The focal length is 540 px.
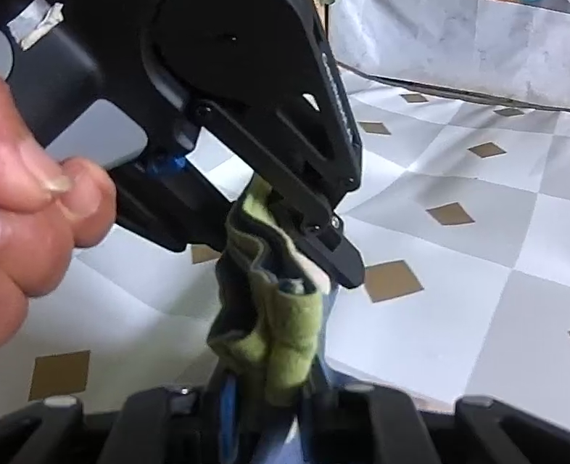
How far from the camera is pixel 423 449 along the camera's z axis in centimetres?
7.4

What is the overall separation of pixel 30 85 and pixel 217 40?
4.9cm

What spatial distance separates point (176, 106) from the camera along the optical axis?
145 millimetres

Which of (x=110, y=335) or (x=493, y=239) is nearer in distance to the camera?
(x=110, y=335)

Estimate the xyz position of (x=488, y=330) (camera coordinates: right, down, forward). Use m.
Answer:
(0.140, 0.067, 0.350)

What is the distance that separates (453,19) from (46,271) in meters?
1.66

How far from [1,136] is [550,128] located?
0.80 m

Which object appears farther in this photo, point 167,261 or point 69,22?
point 167,261

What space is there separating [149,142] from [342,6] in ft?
5.38

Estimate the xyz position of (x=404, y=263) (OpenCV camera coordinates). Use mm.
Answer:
(94, 25, 420)

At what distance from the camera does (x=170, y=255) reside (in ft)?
1.53

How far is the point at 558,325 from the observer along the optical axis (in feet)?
1.14

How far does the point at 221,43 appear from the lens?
135mm

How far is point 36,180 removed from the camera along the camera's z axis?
0.298 feet

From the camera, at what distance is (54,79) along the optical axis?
12.4cm

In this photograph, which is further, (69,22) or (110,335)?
(110,335)

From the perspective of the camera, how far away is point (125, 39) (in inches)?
5.09
